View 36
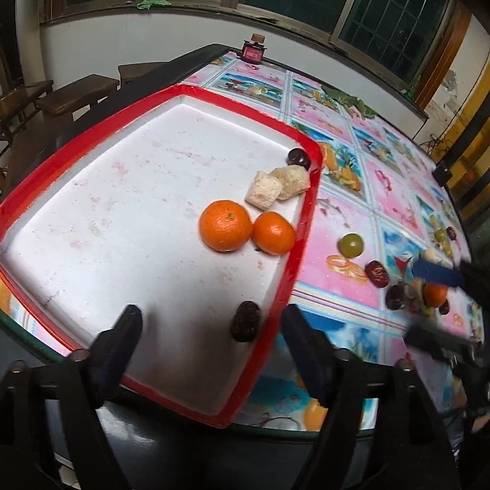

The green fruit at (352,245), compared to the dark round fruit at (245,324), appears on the right side in the image.
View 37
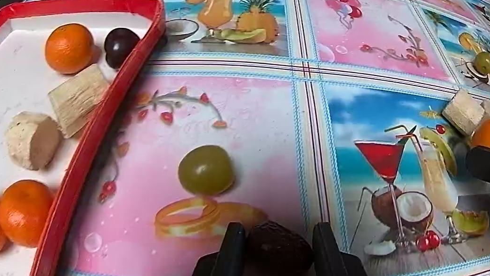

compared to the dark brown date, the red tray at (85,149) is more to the left in this shot.
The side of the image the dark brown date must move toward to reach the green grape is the left.
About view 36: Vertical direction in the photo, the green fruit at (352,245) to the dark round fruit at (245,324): down.
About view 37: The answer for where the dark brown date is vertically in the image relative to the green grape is down.
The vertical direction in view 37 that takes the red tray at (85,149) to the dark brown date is down.
